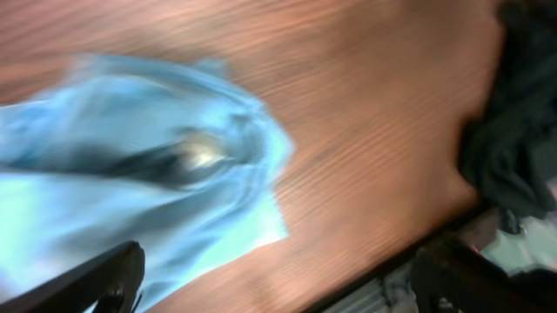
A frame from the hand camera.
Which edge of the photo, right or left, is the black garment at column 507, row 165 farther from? Left.
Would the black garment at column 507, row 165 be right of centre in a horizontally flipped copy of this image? No.
